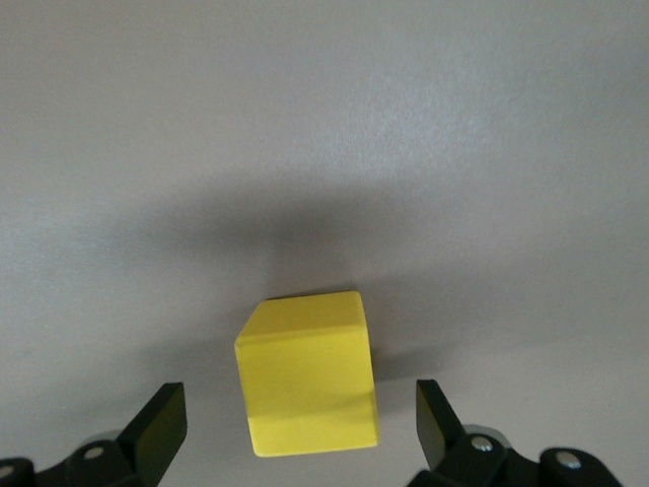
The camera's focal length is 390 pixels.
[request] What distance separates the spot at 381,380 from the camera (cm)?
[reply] 20 cm
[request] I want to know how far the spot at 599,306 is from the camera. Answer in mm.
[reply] 186 mm
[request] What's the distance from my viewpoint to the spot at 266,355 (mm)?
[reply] 149 mm
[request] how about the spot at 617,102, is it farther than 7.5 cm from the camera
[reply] yes
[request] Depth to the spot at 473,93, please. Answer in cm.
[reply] 17 cm
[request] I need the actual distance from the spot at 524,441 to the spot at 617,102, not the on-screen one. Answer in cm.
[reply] 17 cm
